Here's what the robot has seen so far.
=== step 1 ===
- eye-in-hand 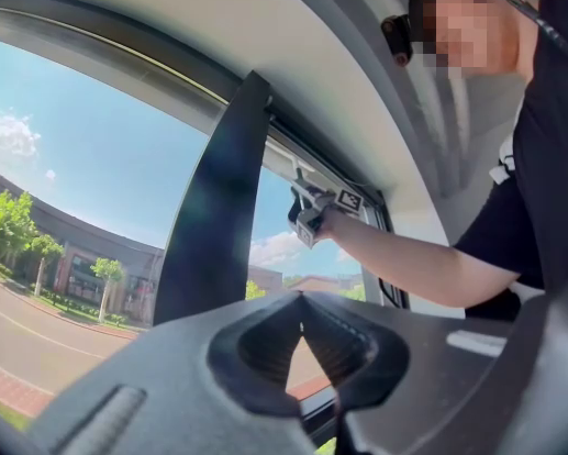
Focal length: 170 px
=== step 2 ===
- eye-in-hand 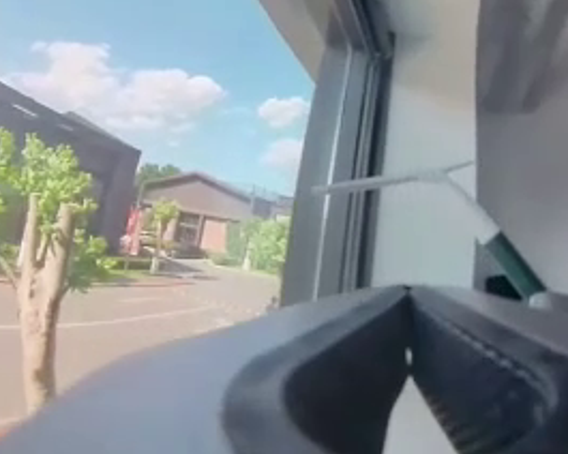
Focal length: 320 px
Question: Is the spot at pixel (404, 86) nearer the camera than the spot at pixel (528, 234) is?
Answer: Yes

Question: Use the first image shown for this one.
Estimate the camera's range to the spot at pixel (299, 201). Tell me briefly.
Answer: About 44.2 centimetres.

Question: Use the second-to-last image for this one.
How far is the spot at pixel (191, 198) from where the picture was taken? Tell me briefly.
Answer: I'd say 18.0 centimetres.

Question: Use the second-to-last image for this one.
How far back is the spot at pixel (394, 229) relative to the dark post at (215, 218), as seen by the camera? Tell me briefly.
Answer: By about 59.4 centimetres.

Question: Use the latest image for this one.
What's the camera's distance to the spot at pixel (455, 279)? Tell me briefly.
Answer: Somewhere near 69.9 centimetres.

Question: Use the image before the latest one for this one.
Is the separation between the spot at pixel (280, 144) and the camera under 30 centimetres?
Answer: No

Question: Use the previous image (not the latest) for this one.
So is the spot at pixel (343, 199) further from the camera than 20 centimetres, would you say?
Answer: Yes

